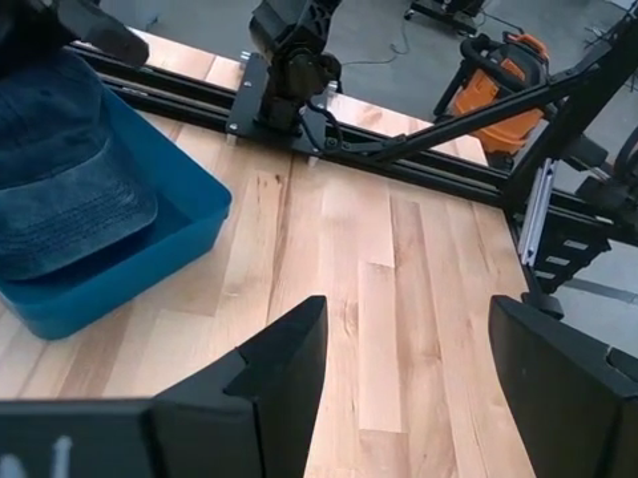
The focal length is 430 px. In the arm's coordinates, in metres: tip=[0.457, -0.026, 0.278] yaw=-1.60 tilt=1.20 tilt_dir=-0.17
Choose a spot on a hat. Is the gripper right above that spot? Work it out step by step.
Hat: at (47, 199)
Going straight down, the gripper lands: below the image
Offset right in the image ≈ -0.213 m
Offset up in the image ≈ 0.202 m
Image right, in the arm's axes = (cos(yaw), sin(yaw)) = (cos(-1.60), sin(-1.60)) = (-0.029, -1.000)
Image up, in the arm's axes = (-sin(yaw), cos(yaw)) = (1.000, -0.029)
Move = offset right · image right + offset up · image up = -0.213 · (-0.029, -1.000) + 0.202 · (1.000, -0.029) = (0.208, 0.207) m
Target = tip + move = (0.457, -0.026) + (0.208, 0.207) = (0.665, 0.181) m
Distance to move = √(0.208² + 0.207²) = 0.293 m
Lined up (within 0.02 m)? 0.293 ≥ 0.02, so no
